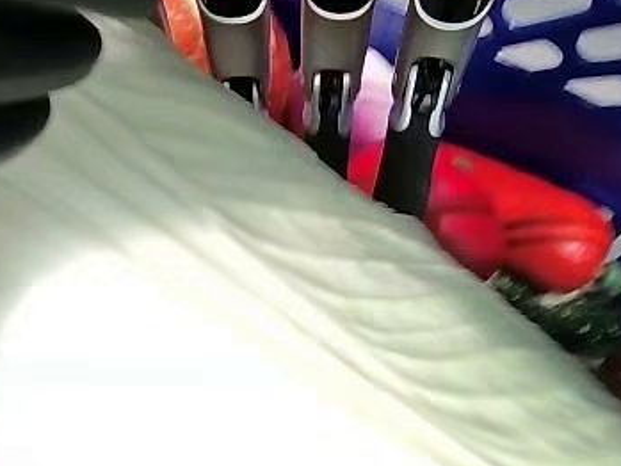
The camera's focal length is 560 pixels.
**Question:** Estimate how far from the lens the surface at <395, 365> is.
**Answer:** 10.8 cm

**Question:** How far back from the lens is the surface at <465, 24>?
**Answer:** 11.7 cm

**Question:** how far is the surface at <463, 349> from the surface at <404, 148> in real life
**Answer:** 5.1 cm

